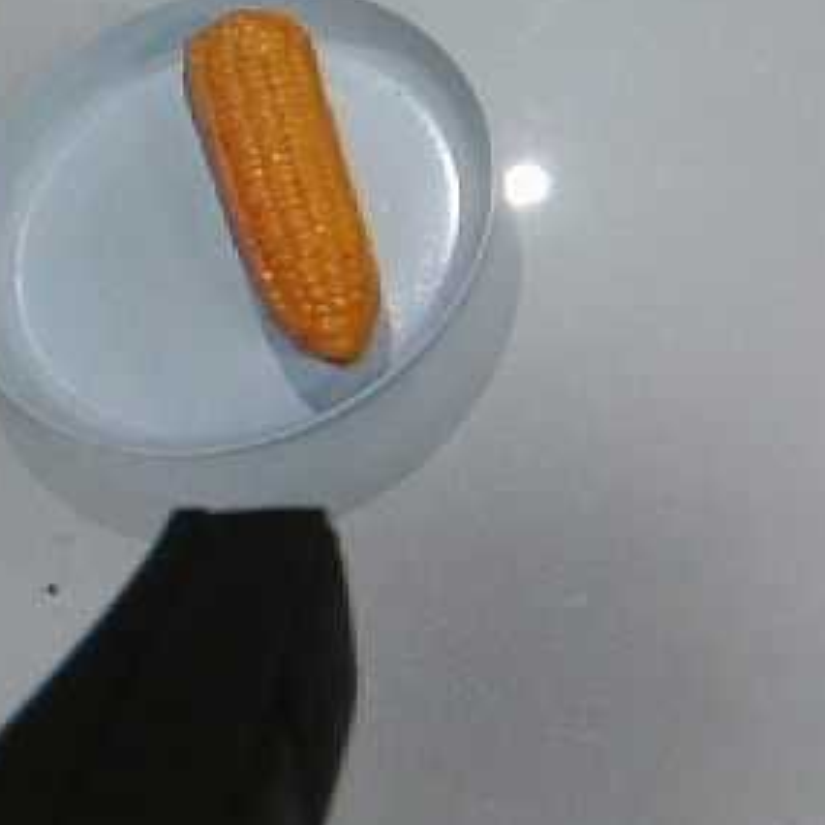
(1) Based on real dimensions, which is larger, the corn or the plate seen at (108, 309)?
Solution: The plate.
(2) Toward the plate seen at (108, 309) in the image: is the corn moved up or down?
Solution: Down.
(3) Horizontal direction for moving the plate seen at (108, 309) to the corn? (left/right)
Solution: Right.
